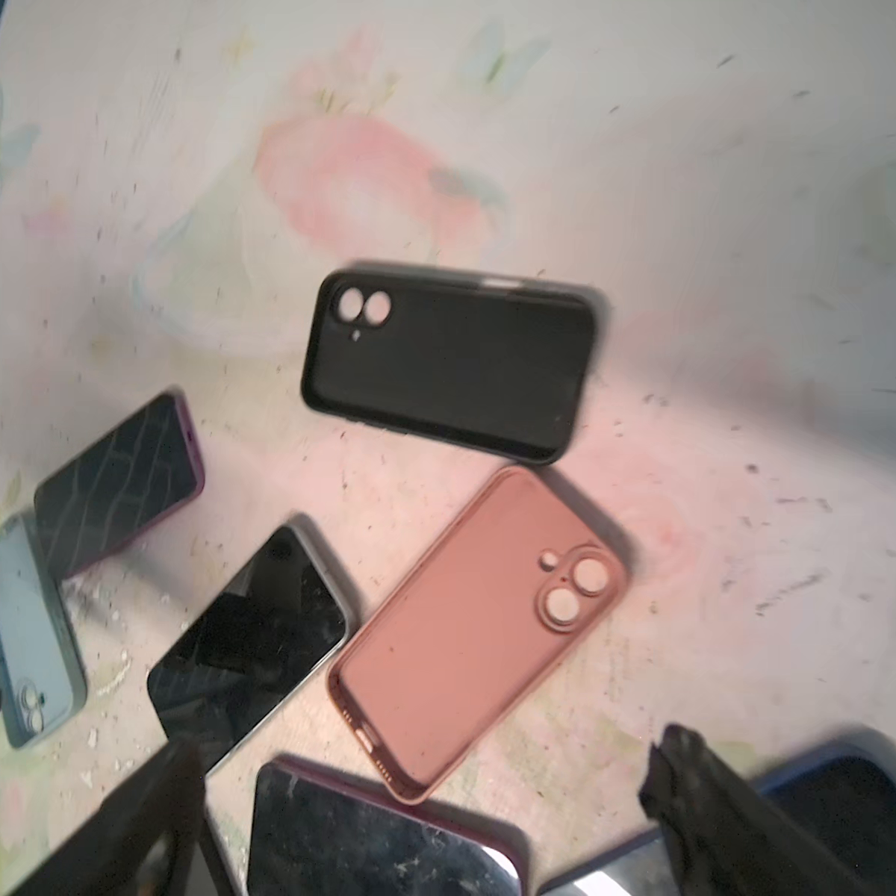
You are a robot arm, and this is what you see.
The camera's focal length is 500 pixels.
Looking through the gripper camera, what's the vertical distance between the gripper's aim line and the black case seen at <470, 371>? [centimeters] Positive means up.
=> 1.4
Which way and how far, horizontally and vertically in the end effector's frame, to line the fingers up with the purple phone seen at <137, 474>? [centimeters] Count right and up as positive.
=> [-18.5, -6.7]
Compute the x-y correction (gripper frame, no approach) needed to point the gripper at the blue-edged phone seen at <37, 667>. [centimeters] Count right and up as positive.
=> [-27.4, -19.6]
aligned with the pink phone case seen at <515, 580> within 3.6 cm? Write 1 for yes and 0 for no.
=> 0
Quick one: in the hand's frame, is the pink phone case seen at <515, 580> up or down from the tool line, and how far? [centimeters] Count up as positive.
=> -6.3
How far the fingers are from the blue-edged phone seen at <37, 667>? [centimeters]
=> 39.5
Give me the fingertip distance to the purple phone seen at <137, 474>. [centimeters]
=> 30.8
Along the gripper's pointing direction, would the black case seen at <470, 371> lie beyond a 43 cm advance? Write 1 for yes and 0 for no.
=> 0
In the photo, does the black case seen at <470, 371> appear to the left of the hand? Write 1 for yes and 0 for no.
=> 0
